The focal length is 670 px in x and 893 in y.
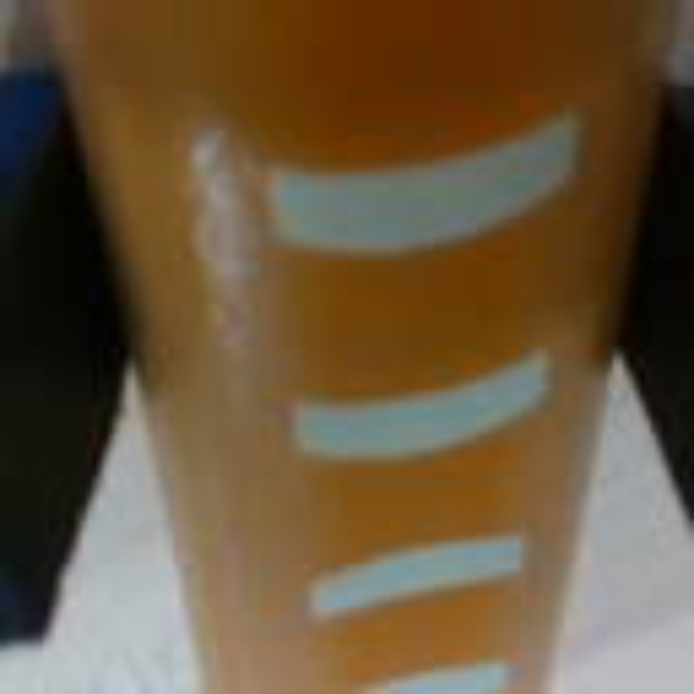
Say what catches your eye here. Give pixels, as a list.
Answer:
- orange cup (382, 355)

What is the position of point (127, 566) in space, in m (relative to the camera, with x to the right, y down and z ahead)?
(-0.032, 0.024, 0.099)

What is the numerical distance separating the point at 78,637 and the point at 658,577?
98mm

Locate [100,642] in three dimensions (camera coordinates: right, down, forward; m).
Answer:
(-0.039, 0.035, 0.106)

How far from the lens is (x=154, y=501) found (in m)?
0.09

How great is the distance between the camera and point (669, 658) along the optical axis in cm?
13.3

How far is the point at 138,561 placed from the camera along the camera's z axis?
9.9cm

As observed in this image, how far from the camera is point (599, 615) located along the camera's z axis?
0.404ft

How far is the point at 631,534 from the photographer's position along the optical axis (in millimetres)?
113

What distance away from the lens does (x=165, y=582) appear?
101 millimetres

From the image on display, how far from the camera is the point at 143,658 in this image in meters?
0.11

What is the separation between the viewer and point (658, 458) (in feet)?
0.35
